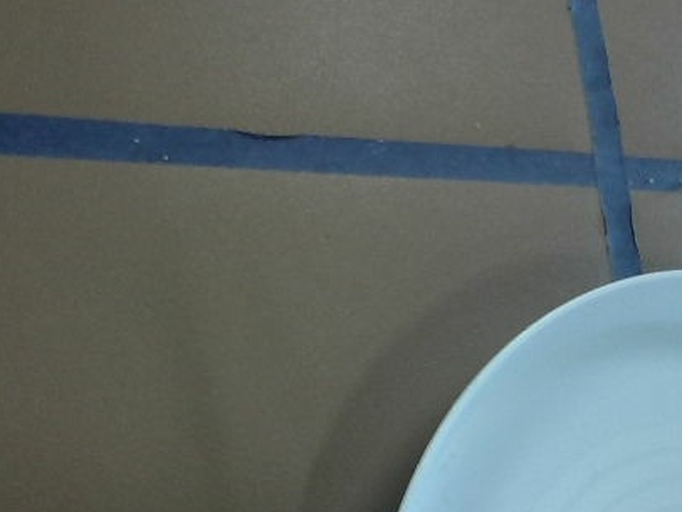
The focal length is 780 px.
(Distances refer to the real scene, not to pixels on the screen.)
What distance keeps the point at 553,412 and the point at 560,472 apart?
0.014 metres

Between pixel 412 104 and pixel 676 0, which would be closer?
pixel 412 104

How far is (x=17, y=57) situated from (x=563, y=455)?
0.507 ft

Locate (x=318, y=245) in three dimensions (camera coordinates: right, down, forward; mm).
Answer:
(-5, -2, 184)

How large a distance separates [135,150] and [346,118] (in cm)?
5.3

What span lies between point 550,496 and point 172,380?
9.1cm

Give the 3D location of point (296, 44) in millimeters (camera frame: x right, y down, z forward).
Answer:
(-11, -53, 197)

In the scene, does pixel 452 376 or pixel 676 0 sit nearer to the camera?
pixel 452 376

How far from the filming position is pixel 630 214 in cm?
21.4

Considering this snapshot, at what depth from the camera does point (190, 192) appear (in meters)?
0.178

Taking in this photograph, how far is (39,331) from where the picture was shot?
6.30 inches

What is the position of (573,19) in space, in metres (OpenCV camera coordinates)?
(0.066, -0.067, 0.226)

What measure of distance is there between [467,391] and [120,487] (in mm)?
75

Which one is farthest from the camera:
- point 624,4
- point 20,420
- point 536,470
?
point 624,4

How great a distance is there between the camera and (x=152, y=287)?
17.0 cm

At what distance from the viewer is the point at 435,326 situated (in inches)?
7.39

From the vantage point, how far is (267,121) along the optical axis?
0.618ft

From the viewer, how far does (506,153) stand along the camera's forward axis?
0.679ft

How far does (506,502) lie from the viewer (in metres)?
0.176

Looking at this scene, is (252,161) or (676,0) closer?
(252,161)

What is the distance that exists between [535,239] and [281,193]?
6.7 centimetres

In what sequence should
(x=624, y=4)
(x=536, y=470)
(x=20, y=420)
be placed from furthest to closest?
(x=624, y=4), (x=536, y=470), (x=20, y=420)

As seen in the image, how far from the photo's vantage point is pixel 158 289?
17.0cm
